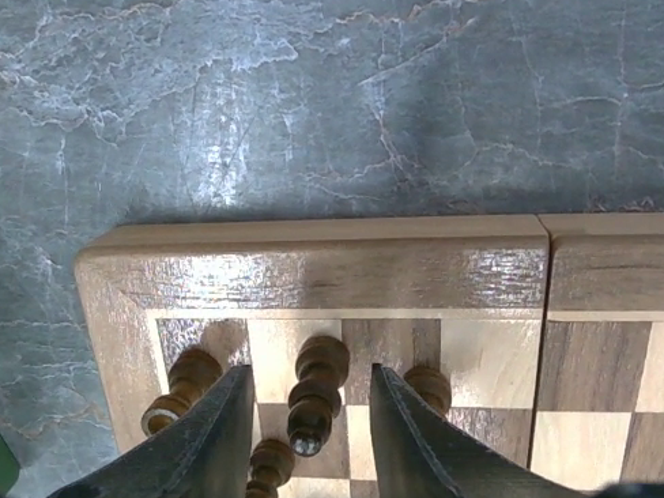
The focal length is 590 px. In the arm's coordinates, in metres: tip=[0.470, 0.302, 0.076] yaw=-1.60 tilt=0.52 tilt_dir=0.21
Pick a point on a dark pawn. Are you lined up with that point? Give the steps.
Dark pawn: pixel (323, 357)
Going straight down, the gripper lands at: (325, 330)
Error right in the picture ~ 0.000 m
Error up in the picture ~ -0.005 m
Picture right, in the arm's axes = (cos(yaw), sin(yaw)) = (cos(-1.60), sin(-1.60)) = (-0.029, -1.000)
Picture up, in the arm's axes = (-sin(yaw), cos(yaw)) = (1.000, -0.029)
Move = error right * picture right + error up * picture up = 0.000 * (-0.029, -1.000) + (-0.005) * (1.000, -0.029) = (-0.005, 0.000) m
Goal = tip + move = (0.470, 0.302) + (-0.005, 0.000) = (0.465, 0.302) m
Distance to move = sqrt((-0.005)**2 + 0.000**2) = 0.005 m
Lined up (within 0.02 m)? 0.005 < 0.02, so yes
